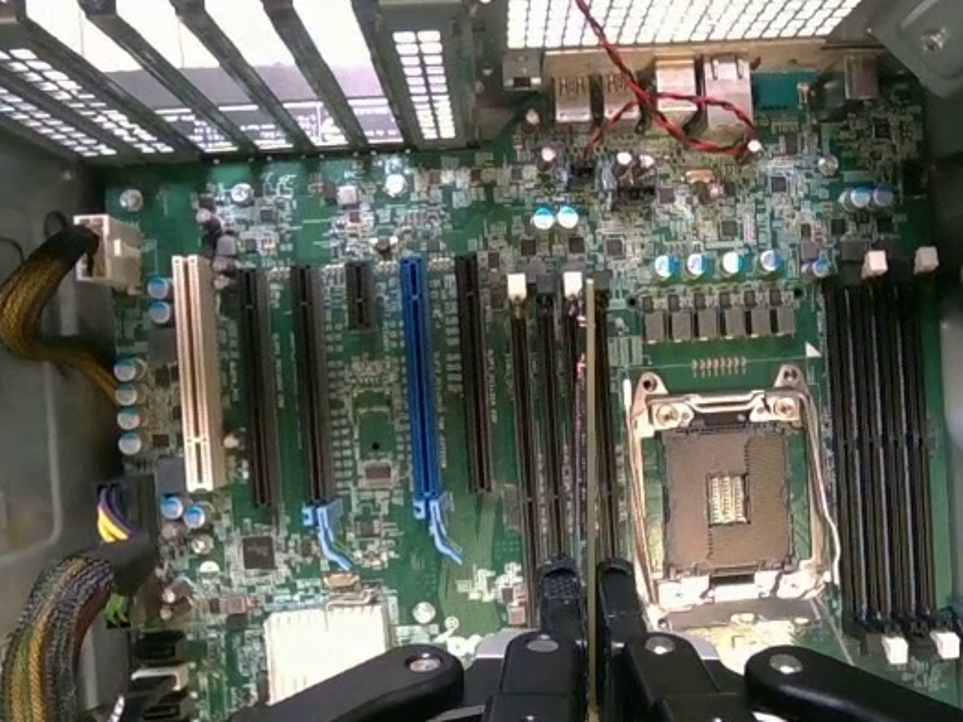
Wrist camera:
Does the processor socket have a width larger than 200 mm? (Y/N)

N

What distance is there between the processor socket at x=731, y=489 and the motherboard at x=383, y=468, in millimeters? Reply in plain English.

Measured in 3D, the distance from the processor socket to the motherboard is 136 mm.

